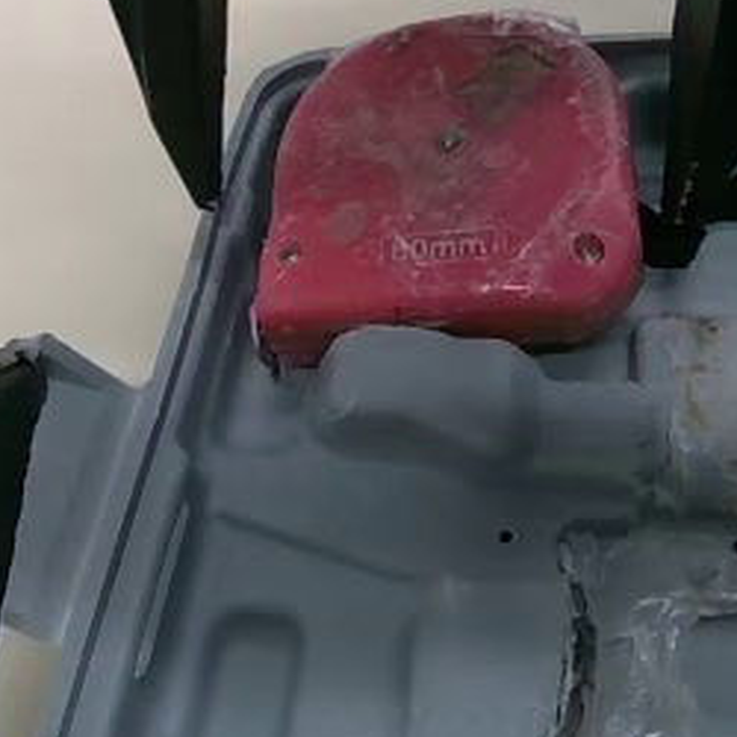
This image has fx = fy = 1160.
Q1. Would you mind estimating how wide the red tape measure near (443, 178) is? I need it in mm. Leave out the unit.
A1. 58

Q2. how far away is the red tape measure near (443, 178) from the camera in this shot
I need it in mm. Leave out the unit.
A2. 180

